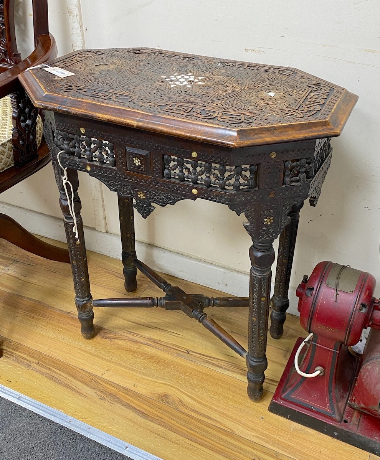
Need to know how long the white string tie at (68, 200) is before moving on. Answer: Approx. 0.19 metres.
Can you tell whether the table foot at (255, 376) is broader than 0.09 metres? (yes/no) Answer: No.
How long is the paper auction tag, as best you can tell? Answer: Approx. 0.06 metres.
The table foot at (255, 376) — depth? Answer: Approx. 1.57 metres.
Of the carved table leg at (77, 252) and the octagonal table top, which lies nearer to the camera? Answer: The octagonal table top.
